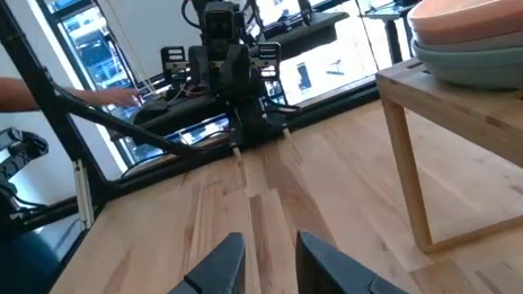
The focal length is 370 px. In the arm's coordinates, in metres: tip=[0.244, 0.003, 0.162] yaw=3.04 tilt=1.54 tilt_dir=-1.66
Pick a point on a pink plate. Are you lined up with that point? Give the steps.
Pink plate: pixel (478, 9)
Spot straight below the gripper: below the picture
Error right in the picture ≈ 0.110 m
Error up in the picture ≈ 0.075 m
Picture right, in the arm's axes = (cos(yaw), sin(yaw)) = (cos(3.04), sin(3.04)) = (-0.995, 0.101)
Picture up, in the arm's axes = (-sin(yaw), cos(yaw)) = (-0.101, -0.995)
Move = error right × picture right + error up × picture up = 0.110 × (-0.995, 0.101) + 0.075 × (-0.101, -0.995) = (-0.117, -0.064) m
Target = tip + move = (0.244, 0.003) + (-0.117, -0.064) = (0.127, -0.061) m
Distance to move = √((-0.117)² + (-0.064)²) = 0.133 m
Lined up (within 0.02 m)? 0.133 ≥ 0.02, so no
